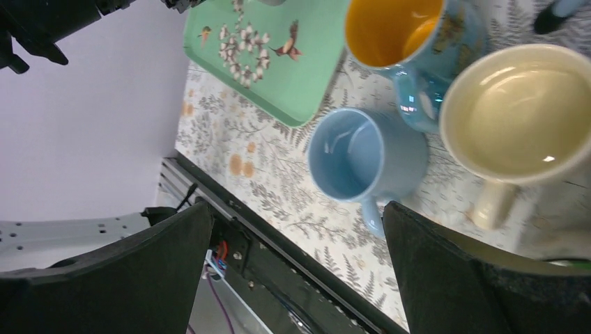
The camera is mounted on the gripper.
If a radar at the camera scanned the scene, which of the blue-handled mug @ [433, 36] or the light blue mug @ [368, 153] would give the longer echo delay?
the light blue mug
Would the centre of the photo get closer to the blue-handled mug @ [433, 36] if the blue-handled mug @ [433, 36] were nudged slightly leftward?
yes
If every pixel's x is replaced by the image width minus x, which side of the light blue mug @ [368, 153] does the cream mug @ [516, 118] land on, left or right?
left
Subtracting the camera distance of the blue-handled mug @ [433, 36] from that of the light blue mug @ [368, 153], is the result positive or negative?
positive
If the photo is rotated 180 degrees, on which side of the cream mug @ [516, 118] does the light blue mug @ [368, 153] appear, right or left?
right
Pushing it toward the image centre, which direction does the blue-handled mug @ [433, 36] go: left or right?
left
